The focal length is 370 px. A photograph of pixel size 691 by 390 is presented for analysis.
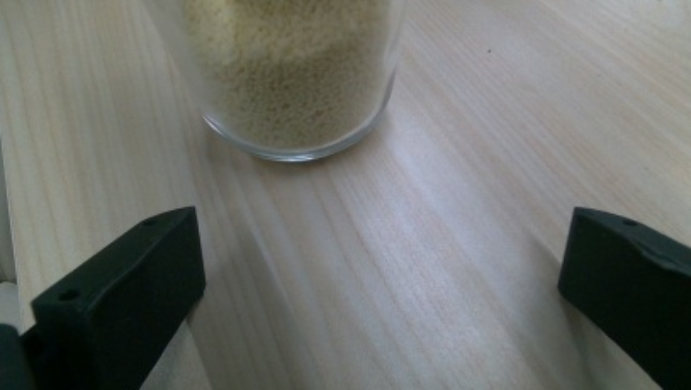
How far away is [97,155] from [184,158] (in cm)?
3.7

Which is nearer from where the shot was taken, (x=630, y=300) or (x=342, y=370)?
(x=630, y=300)

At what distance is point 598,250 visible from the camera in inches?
3.29

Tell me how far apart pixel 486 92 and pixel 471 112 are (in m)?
0.014

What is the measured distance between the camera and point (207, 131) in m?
0.160

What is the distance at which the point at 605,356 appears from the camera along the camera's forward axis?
0.117 metres

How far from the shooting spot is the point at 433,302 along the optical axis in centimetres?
12.6

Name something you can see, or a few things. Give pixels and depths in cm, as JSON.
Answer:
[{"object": "grain jar", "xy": [297, 70], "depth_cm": 10.9}]

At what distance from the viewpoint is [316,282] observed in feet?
0.426

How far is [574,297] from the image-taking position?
0.092m

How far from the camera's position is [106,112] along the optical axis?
0.165 metres

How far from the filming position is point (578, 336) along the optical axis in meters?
0.120

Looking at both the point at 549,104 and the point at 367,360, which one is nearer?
the point at 367,360

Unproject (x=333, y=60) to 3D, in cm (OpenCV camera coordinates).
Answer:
(-0.4, -4.0, 11.0)

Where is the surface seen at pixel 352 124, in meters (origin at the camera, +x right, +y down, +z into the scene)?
(0.003, -0.027, 0.139)

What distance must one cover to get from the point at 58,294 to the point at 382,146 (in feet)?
0.390

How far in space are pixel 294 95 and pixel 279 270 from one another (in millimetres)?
61

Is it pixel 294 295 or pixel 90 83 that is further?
pixel 90 83
